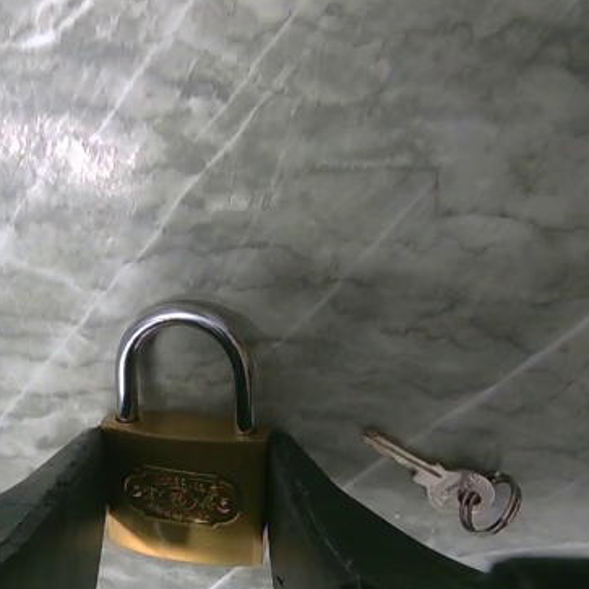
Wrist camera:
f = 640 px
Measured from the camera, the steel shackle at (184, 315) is 131 mm away.
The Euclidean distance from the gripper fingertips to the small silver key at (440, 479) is 60 mm.
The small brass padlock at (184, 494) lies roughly 15 mm from the fingertips.
